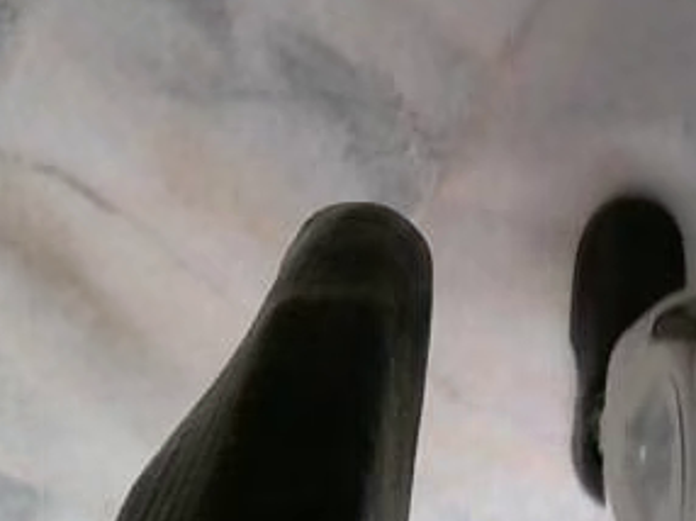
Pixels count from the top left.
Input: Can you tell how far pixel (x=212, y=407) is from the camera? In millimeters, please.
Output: 73 millimeters
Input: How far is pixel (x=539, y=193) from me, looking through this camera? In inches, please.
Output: 24.4 inches
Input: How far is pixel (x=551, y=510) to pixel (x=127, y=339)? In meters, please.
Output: 0.301 meters
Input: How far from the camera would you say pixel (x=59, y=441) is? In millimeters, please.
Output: 710 millimeters
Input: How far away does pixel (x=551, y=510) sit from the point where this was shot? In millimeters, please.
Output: 650 millimeters
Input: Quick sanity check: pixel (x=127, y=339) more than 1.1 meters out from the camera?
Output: No
